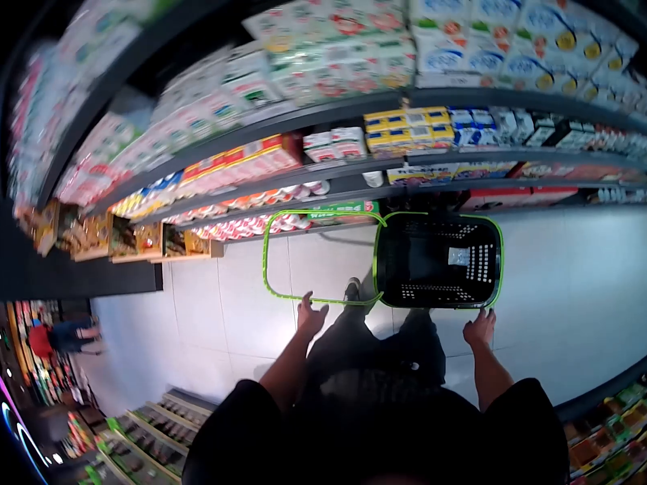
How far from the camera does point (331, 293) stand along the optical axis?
1.363 metres

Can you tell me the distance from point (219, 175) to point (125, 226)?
864mm

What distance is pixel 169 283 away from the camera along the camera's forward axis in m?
1.720

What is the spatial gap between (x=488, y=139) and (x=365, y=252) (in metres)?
0.933

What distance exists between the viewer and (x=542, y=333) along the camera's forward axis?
3.113 feet

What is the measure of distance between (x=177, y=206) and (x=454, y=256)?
3.906 feet

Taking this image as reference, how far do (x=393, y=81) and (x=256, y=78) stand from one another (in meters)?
0.199

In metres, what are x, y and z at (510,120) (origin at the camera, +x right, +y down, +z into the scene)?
(0.403, -0.275, 0.383)

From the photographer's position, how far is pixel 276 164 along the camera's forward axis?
0.620 metres

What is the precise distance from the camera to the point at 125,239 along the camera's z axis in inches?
41.15

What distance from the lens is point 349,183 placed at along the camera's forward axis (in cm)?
94.8

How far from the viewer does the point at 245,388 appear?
1.082 feet

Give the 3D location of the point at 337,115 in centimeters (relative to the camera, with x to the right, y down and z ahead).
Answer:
(2.2, -23.5, 41.6)

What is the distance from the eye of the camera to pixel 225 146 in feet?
1.592

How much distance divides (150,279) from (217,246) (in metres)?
0.797

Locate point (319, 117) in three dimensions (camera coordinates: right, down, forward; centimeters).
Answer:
(-1.1, -23.1, 41.9)

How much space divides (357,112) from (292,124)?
0.125m

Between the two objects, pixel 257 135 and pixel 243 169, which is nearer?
pixel 257 135

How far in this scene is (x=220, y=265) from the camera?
162.5 centimetres
